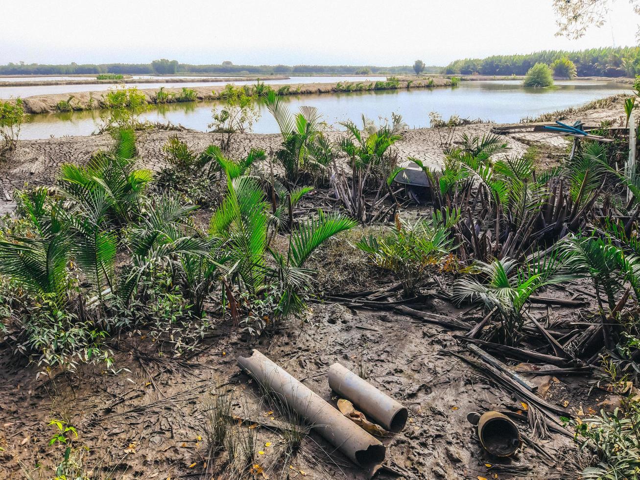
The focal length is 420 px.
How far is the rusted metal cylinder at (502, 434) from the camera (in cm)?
261.3
